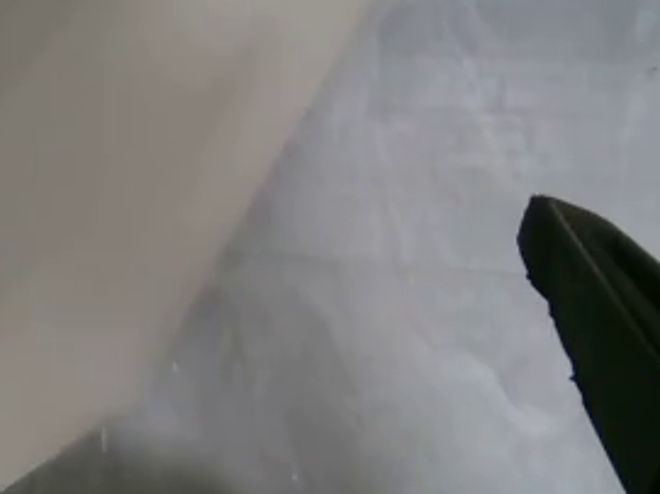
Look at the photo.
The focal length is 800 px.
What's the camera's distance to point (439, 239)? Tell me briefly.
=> The distance from the camera to point (439, 239) is 71.8 cm.
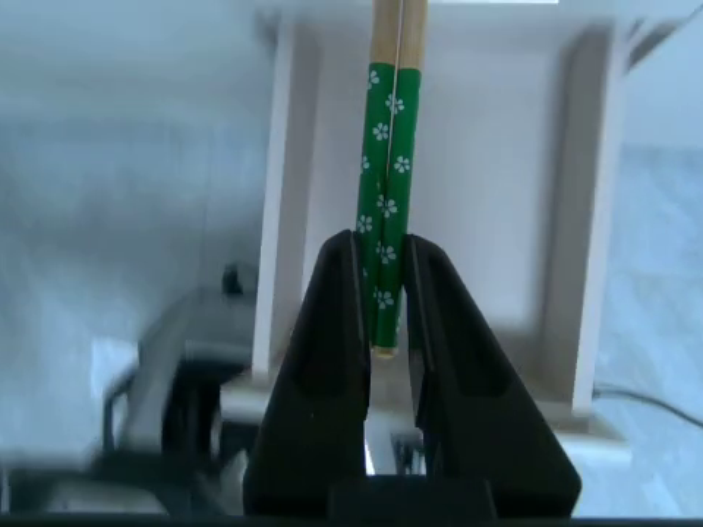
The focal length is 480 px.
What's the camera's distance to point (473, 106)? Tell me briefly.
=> The distance from the camera to point (473, 106) is 61.7 cm.
